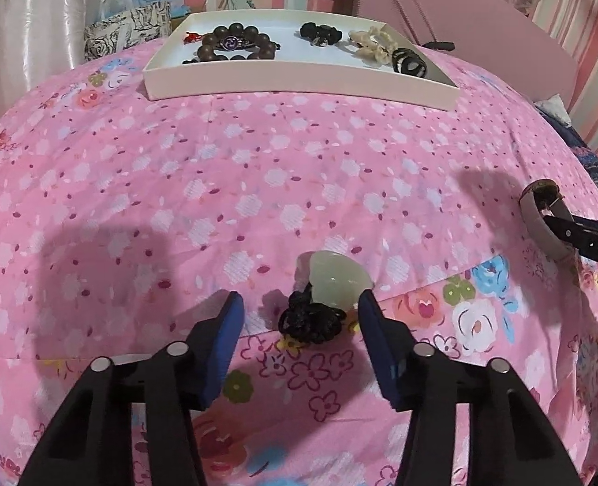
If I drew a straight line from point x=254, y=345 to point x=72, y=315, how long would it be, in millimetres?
around 104 mm

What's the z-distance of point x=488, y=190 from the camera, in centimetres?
around 19.2 cm

